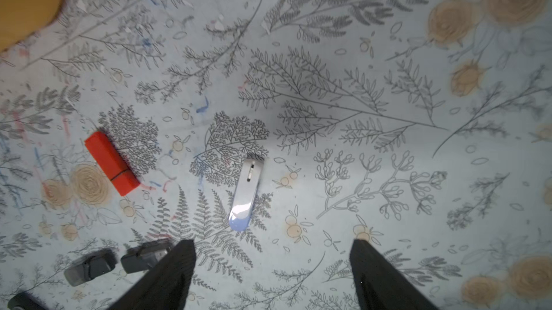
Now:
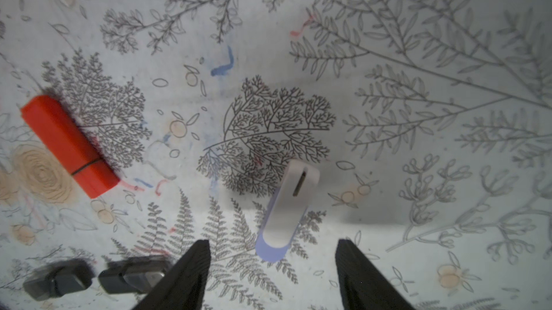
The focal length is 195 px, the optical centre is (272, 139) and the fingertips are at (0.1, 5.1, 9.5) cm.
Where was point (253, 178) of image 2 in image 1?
[225, 173]
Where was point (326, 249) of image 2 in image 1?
[277, 221]
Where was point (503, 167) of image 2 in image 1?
[371, 153]
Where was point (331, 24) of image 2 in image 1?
[258, 81]
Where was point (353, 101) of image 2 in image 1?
[277, 121]
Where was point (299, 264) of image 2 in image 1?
[261, 235]
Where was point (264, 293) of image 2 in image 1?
[240, 263]
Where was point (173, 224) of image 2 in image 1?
[175, 213]
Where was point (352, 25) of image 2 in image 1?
[269, 81]
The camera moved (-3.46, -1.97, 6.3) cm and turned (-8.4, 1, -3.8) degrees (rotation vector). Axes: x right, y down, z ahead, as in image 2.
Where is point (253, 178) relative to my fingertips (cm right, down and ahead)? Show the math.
In image 1: (225, 173)
Lens distortion: small
Without the rotation = (225, 173) rotated by (8.4, -1, 3.8) degrees = (221, 141)
Parallax in y = 141 - 178 = -37 px
Pixels from centre = 141 - 139 = 2 px
Depth = (focal length · move down - pixels from centre · move ahead) / parallax = (195 · (-1.97) - 2 · 6.3) / (-37) = (-384.15 - 12.6) / (-37) = -396.75 / (-37) = 10.7 cm
Right of the camera ≈ -1.1 cm
Down from the camera ≈ 2.0 cm
Offset = (right, down, depth) - fingertips = (-1.1, 2.0, 10.7) - (0.1, 5.1, 9.5) = (-1.2, -3.1, 1.2) cm
Between the fingers? no
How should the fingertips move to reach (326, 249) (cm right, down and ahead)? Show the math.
In image 1: (277, 221)
Lens distortion: small
Without the rotation = (277, 221) rotated by (8.4, -1, 3.8) degrees = (269, 189)
Parallax in y = 189 - 249 = -60 px
Pixels from centre = 189 - 139 = 50 px
Depth = (focal length · move down - pixels from centre · move ahead) / parallax = (195 · (-1.97) - 50 · 6.3) / (-60) = (-384.15 - 315) / (-60) = -699.15 / (-60) = 11.7 cm
Right of the camera ≈ 3.2 cm
Down from the camera ≈ 6.2 cm
Offset = (right, down, depth) - fingertips = (3.2, 6.2, 11.7) - (0.1, 5.1, 9.5) = (3.1, 1.1, 2.2) cm
Between the fingers? no
